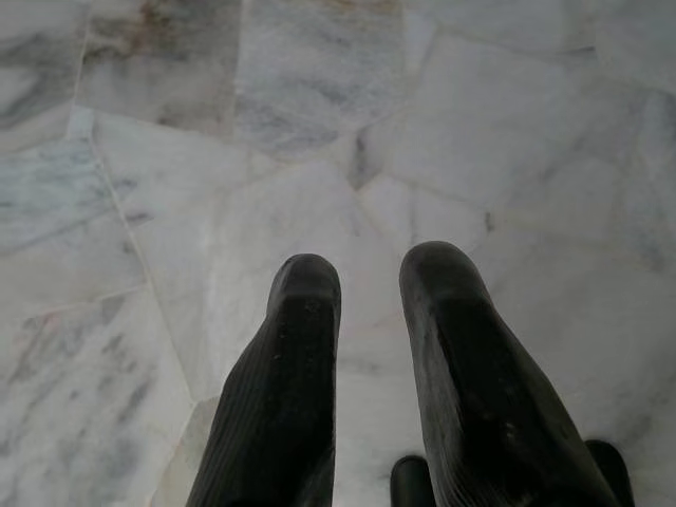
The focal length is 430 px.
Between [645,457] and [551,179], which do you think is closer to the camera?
[645,457]

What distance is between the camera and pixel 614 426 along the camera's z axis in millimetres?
619

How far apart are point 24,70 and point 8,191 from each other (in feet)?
0.882

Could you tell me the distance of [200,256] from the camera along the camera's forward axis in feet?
2.364

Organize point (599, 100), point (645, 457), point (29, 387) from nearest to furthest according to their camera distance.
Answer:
point (645, 457) < point (29, 387) < point (599, 100)

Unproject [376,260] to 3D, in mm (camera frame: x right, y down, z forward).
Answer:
(51, 4, 696)

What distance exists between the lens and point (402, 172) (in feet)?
2.406

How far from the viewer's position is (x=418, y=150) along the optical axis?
746 mm

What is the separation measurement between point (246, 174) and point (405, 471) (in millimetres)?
538

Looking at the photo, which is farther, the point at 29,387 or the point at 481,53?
the point at 481,53

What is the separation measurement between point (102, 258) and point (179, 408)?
0.291 m

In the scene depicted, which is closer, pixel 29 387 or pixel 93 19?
pixel 29 387

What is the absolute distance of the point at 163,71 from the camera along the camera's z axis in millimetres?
834

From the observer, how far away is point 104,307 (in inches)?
27.96

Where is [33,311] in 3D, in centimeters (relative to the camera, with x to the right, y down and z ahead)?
(-52.9, 8.9, 71.8)

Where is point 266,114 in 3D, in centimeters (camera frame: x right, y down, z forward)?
(-14.3, -26.2, 77.7)

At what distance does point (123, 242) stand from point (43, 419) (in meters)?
0.305

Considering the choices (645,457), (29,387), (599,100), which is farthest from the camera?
(599,100)

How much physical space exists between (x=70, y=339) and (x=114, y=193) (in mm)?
262

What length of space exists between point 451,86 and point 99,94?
0.685 metres

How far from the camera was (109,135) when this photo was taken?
807mm

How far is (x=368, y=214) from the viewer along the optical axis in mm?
716

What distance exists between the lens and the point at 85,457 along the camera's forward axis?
65.7cm
